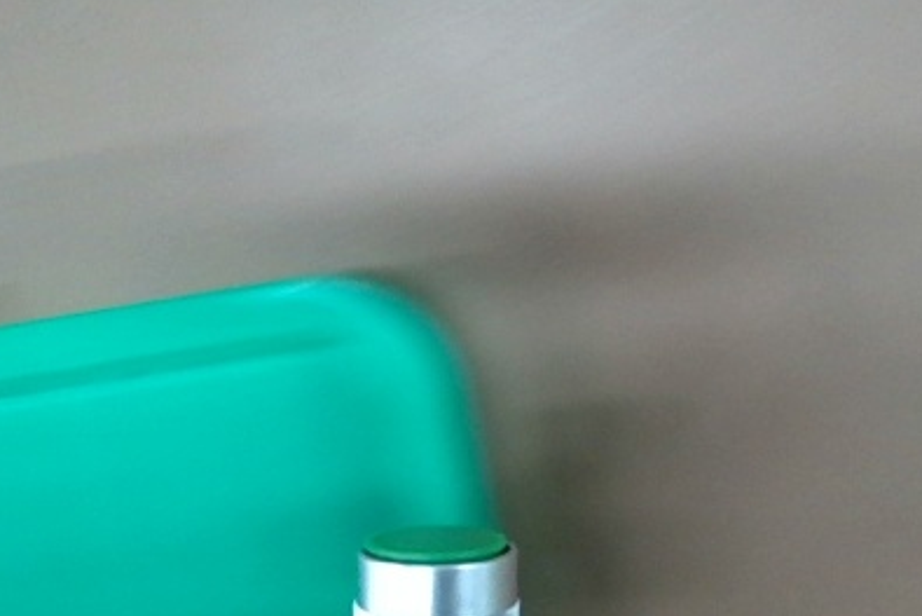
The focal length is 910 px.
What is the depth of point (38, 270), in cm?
26.2
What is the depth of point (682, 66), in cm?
23.8
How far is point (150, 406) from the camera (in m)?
0.271
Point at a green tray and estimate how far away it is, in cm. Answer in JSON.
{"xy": [47, 556], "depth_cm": 28.8}
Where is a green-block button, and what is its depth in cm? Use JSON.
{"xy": [422, 544], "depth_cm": 14.9}
